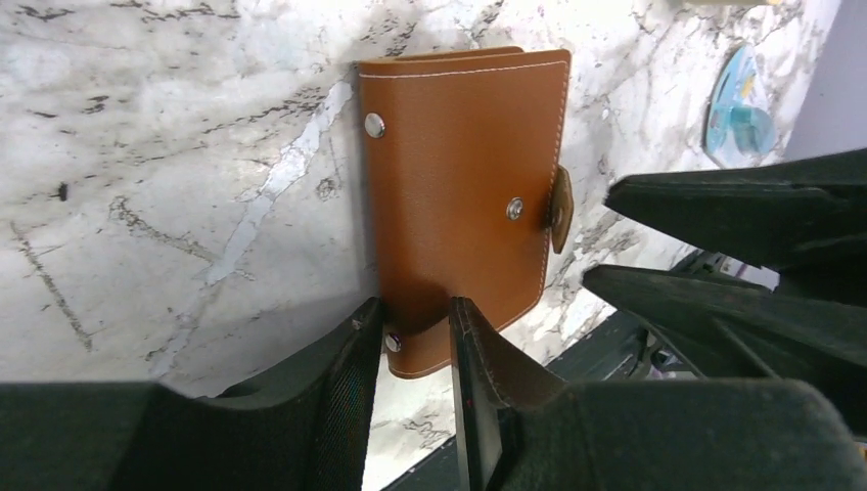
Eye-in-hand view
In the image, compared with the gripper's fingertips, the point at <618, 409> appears lower.
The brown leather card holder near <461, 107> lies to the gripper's right.
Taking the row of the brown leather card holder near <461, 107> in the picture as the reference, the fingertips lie below it.
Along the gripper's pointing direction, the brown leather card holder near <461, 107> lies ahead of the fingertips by 32 millimetres.
